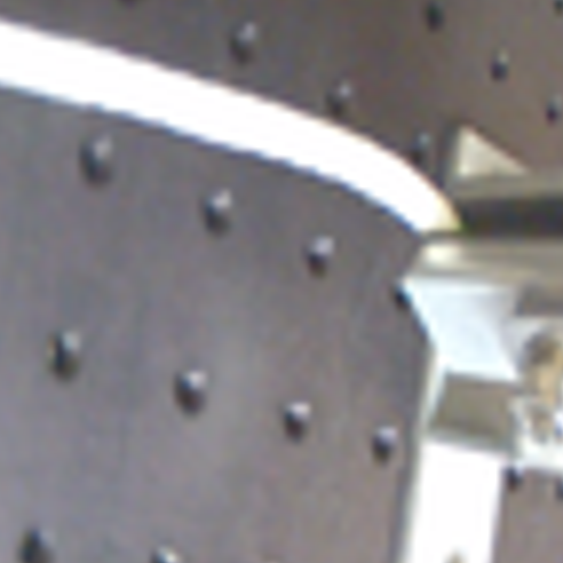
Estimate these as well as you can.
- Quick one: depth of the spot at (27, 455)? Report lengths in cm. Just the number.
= 12.6
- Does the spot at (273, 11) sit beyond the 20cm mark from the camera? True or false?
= False.
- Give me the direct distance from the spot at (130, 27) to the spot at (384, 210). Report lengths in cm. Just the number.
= 6.4
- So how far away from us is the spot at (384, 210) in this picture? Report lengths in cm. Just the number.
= 17.4
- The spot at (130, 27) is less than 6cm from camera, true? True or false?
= False.
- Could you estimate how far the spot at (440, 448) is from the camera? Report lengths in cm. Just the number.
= 18.1
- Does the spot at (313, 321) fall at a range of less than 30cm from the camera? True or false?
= True.
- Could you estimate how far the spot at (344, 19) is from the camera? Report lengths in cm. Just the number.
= 16.7
